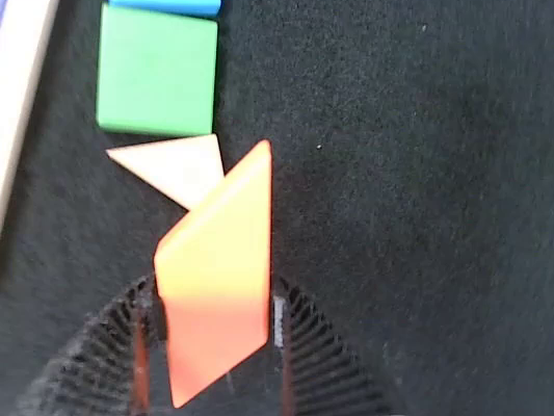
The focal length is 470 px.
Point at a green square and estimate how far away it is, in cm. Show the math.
Position in the image: (158, 71)
Opposite edges: (153, 132), (159, 14)
Apparent size = sqrt((159 - 153)**2 + (132 - 14)**2) = 118 px
Physical size ~ 3.7 cm
Distance from the camera = focal length * physical size / apparent size = 470 * 3.7 / 118 = 14.7 cm
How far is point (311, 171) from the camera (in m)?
0.169
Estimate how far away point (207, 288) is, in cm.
12.2
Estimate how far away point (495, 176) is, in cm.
18.2
